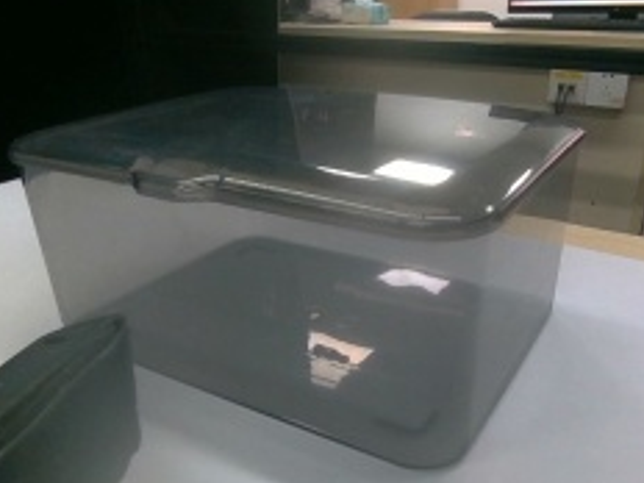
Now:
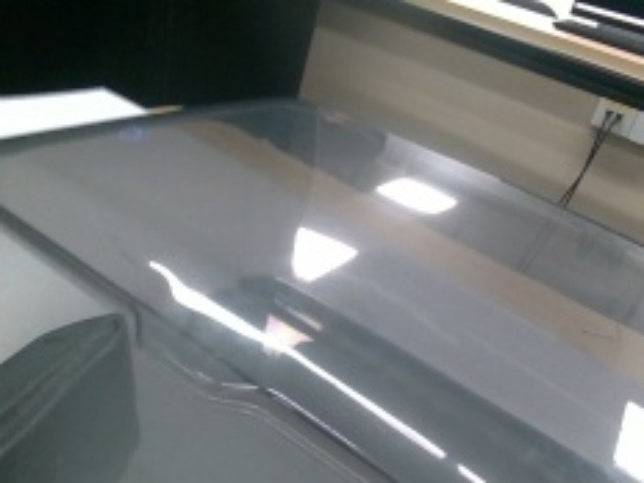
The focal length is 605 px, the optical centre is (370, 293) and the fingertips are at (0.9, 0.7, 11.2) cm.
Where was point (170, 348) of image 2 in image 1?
[154, 183]
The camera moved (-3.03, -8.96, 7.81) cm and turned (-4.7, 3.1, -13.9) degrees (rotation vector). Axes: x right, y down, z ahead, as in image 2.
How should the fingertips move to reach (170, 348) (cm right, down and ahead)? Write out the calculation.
In image 1: (154, 183)
Lens distortion: small
Corrected for the turn = (154, 183) rotated by (4.7, -3.1, 13.9) degrees = (152, 73)
Disparity in y = 73 - 348 = -275 px
Pixels from centre = 73 - 293 = -220 px
Depth = (focal length * move down - pixels from centre * move ahead) / disparity = (605 * (-8.96) - (-220) * 7.81) / (-275) = (-5420.8 - (-1718.2)) / (-275) = -3702.6 / (-275) = 13.5 cm
Right of the camera = (x - centre x) * depth / focal length = (170 - 370) * 13.5 / 605 = -4.5 cm
Down from the camera = (y - centre y) * depth / focal length = (348 - 293) * 13.5 / 605 = 1.2 cm
From the fingertips = (right, down, depth) - fingertips = (-4.5, 1.2, 13.5) - (0.9, 0.7, 11.2) = (-5.4, 0.5, 2.3) cm
Between the fingers? no
